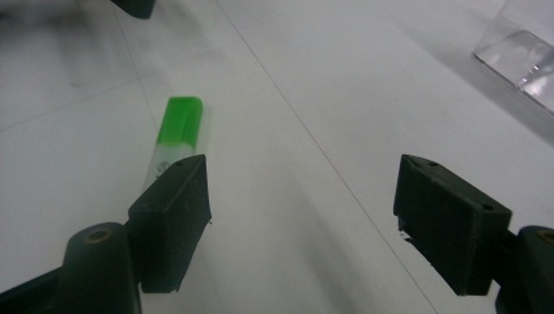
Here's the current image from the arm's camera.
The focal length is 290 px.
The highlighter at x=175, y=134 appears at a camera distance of 178mm.
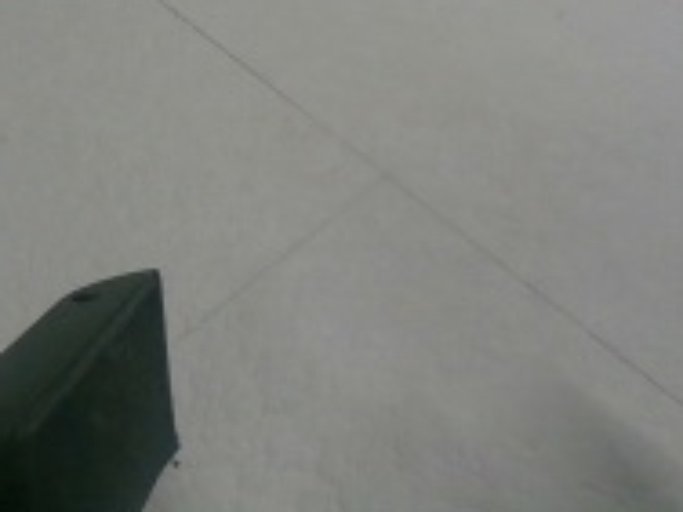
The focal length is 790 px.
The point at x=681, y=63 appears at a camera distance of 169mm.
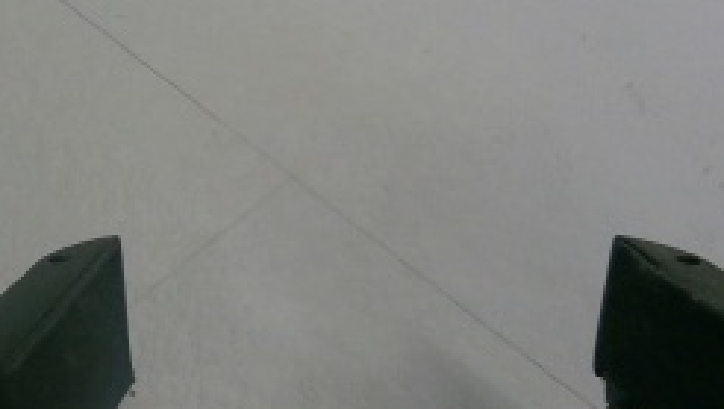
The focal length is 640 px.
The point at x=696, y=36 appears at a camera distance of 202mm.
